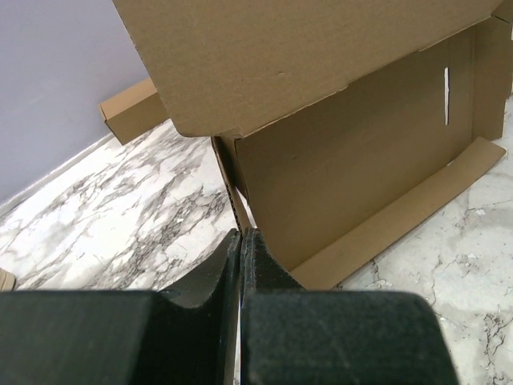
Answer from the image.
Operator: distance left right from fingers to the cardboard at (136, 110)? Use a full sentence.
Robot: The arm's lateral step to align the jaws with the cardboard at (136, 110) is 19.3 centimeters left.
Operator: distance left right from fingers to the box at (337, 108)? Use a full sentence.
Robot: The arm's lateral step to align the jaws with the box at (337, 108) is 6.0 centimeters right.
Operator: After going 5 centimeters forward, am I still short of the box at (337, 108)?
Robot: Yes.
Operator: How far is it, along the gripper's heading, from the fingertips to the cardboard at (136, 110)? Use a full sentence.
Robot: For the fingertips to be even with the cardboard at (136, 110), the arm must advance 36.3 centimeters.
